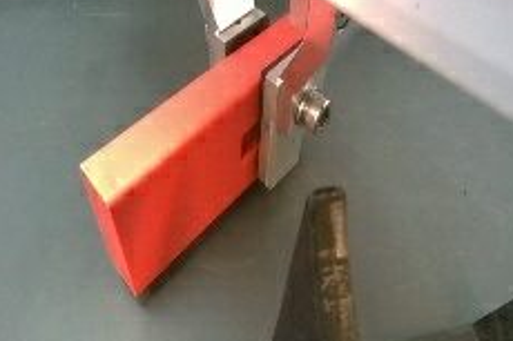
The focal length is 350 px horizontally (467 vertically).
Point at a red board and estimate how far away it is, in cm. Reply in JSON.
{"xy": [161, 181], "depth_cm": 10.9}
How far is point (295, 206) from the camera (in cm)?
15.2
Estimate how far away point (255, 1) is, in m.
0.229
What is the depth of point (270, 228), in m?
0.146
